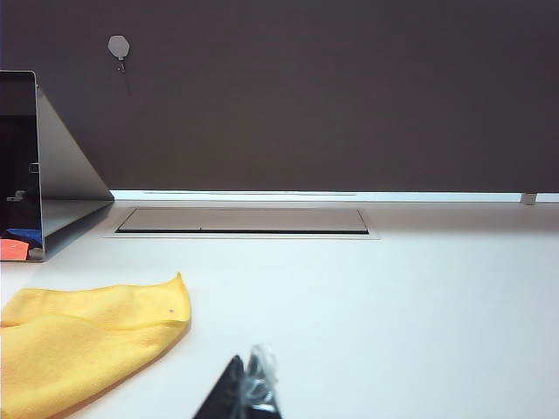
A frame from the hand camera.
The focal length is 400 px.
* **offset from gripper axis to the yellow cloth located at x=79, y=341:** left by 6.6in and down by 7.5in
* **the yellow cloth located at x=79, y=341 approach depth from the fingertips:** 6.4in
